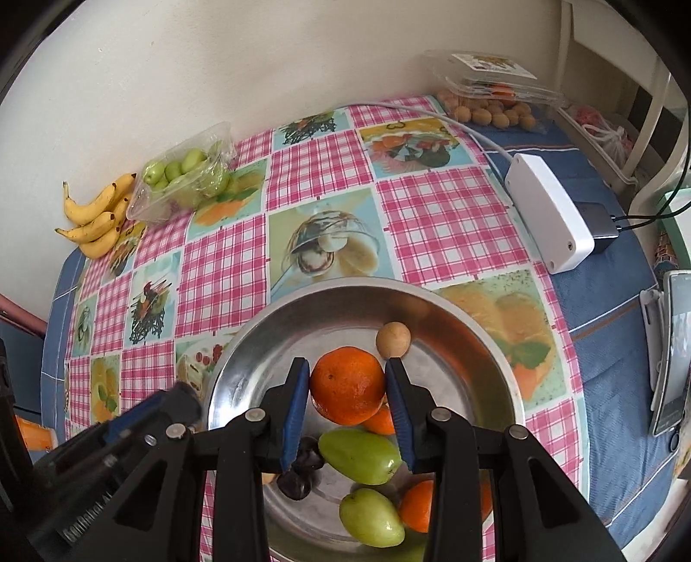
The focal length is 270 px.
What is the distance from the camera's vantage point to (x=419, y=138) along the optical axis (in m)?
0.27

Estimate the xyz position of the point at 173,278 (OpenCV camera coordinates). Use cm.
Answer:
(-21.4, -2.3, 28.1)

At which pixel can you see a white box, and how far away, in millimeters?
(548, 212), 169 millimeters

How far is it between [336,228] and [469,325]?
0.15 metres

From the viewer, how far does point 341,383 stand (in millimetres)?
108

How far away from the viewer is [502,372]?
14.3cm

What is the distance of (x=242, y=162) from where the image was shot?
0.34 meters

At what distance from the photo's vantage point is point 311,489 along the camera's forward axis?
16.7 cm

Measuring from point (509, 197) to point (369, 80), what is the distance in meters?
0.27

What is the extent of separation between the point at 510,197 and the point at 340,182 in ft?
0.60

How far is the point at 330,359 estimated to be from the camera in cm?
11.6

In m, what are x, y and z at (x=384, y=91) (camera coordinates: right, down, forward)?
(0.061, -0.317, 0.316)

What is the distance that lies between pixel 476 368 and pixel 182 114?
0.51 meters

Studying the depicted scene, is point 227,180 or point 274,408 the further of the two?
point 227,180

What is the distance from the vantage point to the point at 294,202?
272 millimetres

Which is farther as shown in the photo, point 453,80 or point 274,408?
point 453,80

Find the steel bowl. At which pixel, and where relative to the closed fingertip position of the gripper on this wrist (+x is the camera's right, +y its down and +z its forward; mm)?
[461, 353], offset (80, 3, 41)

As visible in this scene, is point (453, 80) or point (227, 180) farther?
point (227, 180)

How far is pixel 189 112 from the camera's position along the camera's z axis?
292 millimetres

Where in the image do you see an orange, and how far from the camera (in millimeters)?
(347, 384), 108 millimeters
